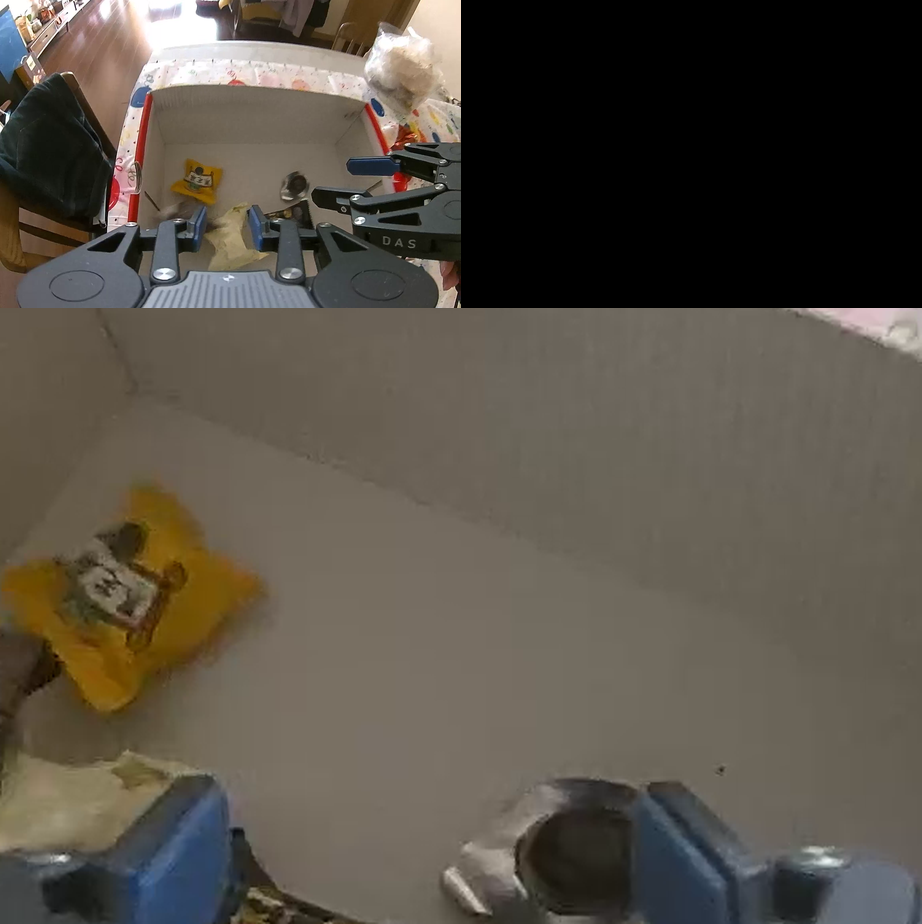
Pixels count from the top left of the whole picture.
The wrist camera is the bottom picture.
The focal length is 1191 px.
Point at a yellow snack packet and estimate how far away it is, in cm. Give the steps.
Location: (127, 593)
Edge pixels: (52, 654), (202, 531)
Apparent size = √((202 - 52)² + (654 - 531)²) = 194 px
True size ≈ 4.9 cm
Distance from the camera = focal length · true size / apparent size = 1191 · 4.9 / 194 = 30.1 cm
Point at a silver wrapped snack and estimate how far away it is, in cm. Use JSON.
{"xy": [564, 856], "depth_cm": 25.5}
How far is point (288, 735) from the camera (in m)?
0.284
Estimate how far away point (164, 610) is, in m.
0.289
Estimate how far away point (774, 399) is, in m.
0.214
